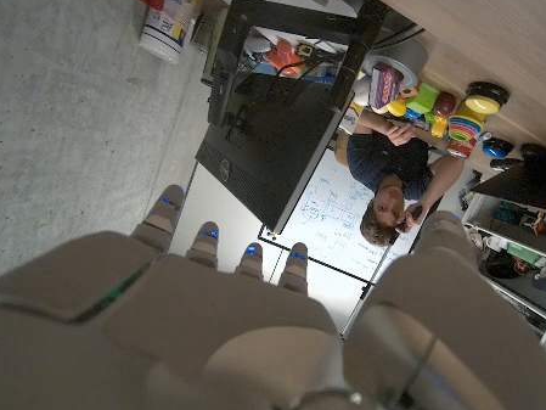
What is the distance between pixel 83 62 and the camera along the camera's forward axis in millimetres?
661

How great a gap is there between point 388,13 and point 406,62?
113 millimetres

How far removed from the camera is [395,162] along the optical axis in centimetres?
126.0

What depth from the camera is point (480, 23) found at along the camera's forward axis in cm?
34.3

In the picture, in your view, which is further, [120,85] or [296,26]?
[120,85]

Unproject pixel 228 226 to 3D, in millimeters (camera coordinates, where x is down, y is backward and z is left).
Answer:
(165, -2204, 348)

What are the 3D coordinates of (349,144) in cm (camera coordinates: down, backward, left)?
(-28.1, -132.4, -39.0)

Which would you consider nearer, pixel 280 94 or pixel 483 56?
pixel 483 56

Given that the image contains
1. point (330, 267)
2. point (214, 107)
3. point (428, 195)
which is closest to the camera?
point (214, 107)

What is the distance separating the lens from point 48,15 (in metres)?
0.536

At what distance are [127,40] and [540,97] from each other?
950 millimetres

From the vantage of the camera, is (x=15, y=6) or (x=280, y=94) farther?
(x=280, y=94)

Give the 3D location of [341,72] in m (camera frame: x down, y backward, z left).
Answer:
(-0.216, -0.470, -0.122)

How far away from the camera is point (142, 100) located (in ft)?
3.238

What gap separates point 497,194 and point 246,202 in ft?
2.415

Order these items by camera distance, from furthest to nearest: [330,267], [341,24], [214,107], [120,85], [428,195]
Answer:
1. [330,267]
2. [428,195]
3. [120,85]
4. [214,107]
5. [341,24]

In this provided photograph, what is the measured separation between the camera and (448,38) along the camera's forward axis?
39.8cm

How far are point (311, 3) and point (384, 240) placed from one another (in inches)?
37.25

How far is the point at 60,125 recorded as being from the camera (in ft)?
2.174

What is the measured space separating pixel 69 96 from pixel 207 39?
0.479 m

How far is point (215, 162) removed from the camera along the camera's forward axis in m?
0.909

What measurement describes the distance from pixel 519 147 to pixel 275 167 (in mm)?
711

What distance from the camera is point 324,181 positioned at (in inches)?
74.53
